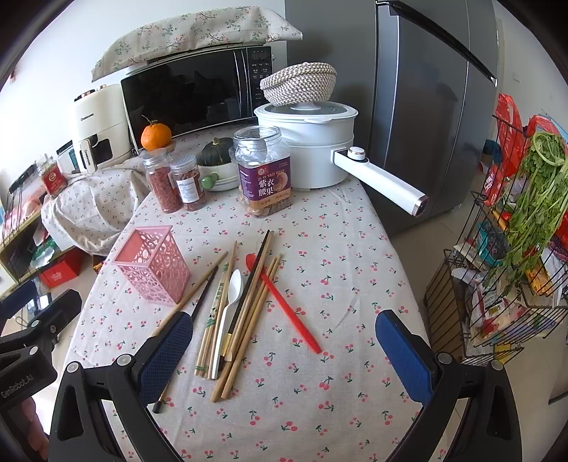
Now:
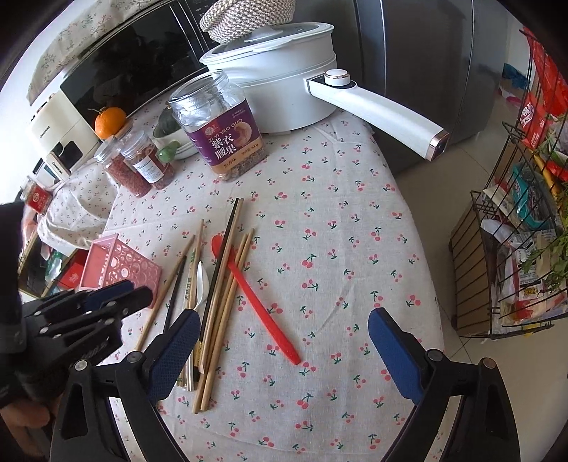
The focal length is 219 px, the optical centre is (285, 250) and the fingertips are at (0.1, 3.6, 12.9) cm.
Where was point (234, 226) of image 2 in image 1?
[266, 250]
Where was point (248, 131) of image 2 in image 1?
[285, 181]
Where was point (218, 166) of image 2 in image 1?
[256, 202]
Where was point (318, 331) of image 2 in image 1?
[334, 328]
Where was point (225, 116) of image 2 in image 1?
[275, 164]
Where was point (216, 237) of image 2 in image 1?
[249, 256]
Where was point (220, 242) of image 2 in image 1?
[253, 260]
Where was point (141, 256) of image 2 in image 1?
[180, 255]
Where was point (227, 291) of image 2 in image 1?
[259, 296]
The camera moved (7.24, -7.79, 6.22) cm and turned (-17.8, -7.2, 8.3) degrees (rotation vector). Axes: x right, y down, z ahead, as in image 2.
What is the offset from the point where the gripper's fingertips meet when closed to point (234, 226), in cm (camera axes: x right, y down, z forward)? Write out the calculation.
In image 1: (266, 250)
Lens distortion: small
With the camera's turn undone = (266, 250) rotated by (17.8, 7.2, -8.3) degrees = (289, 181)
Parallax in x = 289 − 234 = 55 px
Pixels from centre = 289 − 285 = 4 px
Depth = (focal length × move right − pixels from centre × move ahead) ÷ parallax = (219 × 7.24 − 4 × 6.22) ÷ 55 = (1585.56 − 24.88) ÷ 55 = 1560.68 ÷ 55 = 28.4 cm
Right of the camera ≈ -6.8 cm
Down from the camera ≈ -3.1 cm
Offset = (right, down, depth) − fingertips = (-6.8, -3.1, 28.4) − (0.1, 3.6, 12.9) = (-6.9, -6.7, 15.5) cm
Between the fingers? no
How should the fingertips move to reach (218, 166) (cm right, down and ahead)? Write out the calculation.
In image 1: (256, 202)
Lens distortion: too large to triangulate
Depth by eye ≈ 29.7 cm
Right of the camera ≈ -9.9 cm
Down from the camera ≈ -12.4 cm
Offset = (right, down, depth) − fingertips = (-9.9, -12.4, 29.7) − (0.1, 3.6, 12.9) = (-10.0, -16.0, 16.8) cm
Between the fingers? no
